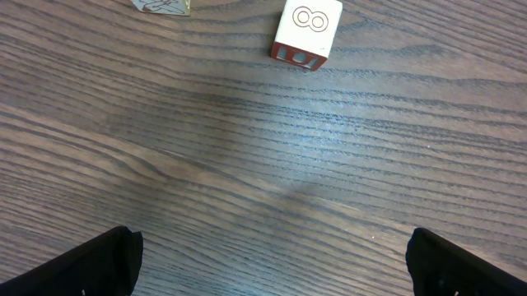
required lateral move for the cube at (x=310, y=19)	right
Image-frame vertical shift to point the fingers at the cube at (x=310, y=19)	up
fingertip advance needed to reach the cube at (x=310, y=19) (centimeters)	9
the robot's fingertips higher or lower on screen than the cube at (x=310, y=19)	lower
